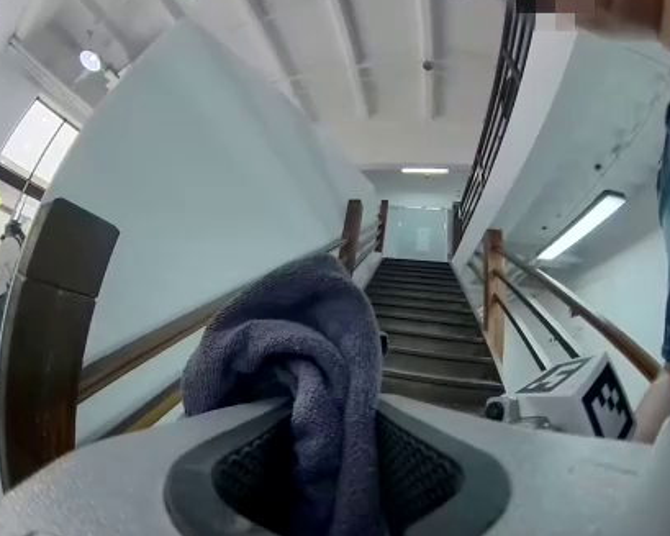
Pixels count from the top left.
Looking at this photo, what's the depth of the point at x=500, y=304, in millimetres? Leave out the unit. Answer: 1757
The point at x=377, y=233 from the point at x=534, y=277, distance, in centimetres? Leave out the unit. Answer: 310
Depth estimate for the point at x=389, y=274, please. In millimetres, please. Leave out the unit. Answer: 3468
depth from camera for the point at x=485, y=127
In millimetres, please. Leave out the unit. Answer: 2520
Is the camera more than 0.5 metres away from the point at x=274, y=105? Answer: Yes
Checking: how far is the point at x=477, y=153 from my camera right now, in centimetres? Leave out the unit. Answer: 293
